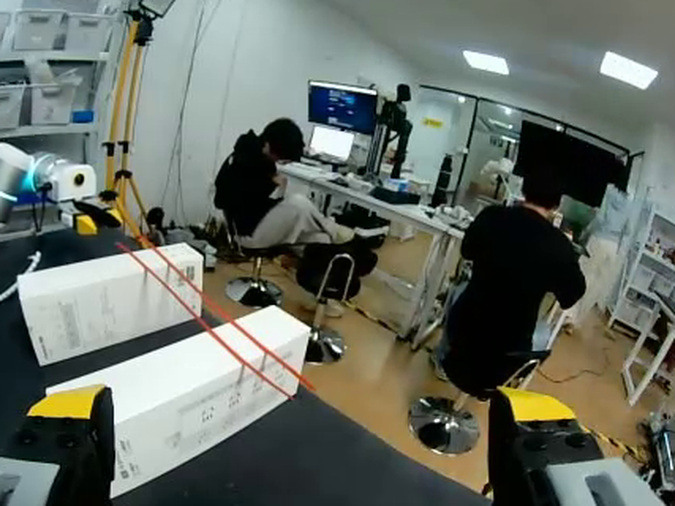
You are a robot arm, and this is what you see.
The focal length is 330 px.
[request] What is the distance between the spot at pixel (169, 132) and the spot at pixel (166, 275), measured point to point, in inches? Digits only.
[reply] 92.3
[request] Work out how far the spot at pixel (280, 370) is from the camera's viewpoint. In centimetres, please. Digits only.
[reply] 34.9
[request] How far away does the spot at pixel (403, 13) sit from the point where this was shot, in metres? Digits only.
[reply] 2.994
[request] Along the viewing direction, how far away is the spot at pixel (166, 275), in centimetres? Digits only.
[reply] 42.5
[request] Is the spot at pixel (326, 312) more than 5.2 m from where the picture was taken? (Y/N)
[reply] N
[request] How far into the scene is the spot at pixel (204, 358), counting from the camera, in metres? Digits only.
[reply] 0.281
